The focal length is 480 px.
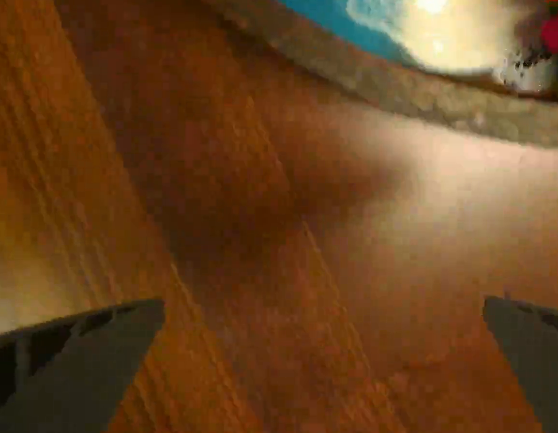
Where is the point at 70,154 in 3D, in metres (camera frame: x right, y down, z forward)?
(-0.101, -0.029, 0.227)

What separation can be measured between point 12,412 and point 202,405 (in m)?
0.194

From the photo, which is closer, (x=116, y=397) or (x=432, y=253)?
(x=116, y=397)

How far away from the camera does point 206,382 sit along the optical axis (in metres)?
0.247

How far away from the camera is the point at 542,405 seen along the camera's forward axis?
8.7 cm

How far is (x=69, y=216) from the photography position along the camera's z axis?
23.4 cm

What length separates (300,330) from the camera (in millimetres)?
234

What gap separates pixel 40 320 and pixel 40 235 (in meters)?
0.047

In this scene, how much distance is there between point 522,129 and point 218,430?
8.29 inches

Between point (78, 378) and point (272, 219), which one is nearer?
point (78, 378)

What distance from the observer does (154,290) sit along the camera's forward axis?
238mm

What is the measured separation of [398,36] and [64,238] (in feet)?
0.607

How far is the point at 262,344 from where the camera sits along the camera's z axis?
0.238 m

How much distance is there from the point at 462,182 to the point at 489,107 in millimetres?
59

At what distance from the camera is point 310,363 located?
0.780ft

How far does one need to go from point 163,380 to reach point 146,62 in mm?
159

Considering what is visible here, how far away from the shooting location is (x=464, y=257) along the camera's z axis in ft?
0.709

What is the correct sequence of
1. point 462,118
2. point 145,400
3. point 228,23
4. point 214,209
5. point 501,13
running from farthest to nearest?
point 145,400 > point 214,209 > point 228,23 > point 501,13 > point 462,118

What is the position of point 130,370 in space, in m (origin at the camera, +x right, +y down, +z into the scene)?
(-0.032, 0.033, 0.104)

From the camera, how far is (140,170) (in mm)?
224

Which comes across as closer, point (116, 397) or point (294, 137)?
point (116, 397)

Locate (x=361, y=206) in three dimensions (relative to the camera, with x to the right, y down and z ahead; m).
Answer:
(0.037, -0.004, 0.216)

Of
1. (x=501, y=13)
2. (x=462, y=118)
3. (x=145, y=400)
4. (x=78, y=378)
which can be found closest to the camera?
(x=78, y=378)
